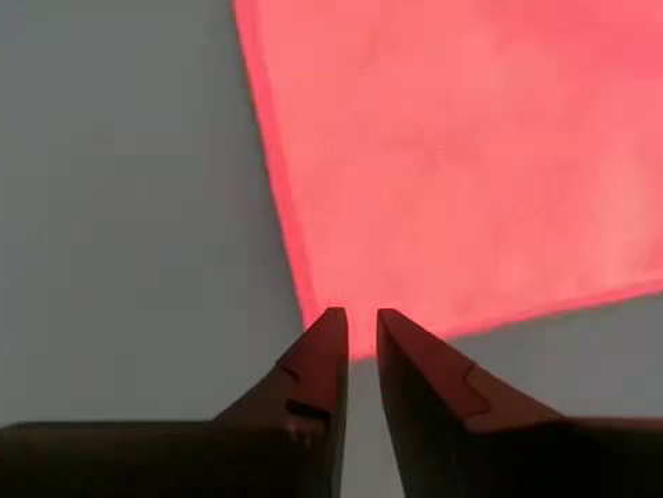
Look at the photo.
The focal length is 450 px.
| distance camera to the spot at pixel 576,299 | 0.18 meters |
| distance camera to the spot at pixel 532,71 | 0.18 meters |
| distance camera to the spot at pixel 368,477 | 0.17 meters |
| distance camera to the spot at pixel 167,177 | 0.16 meters |
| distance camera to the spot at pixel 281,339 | 0.16 meters |
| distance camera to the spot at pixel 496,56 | 0.18 meters |
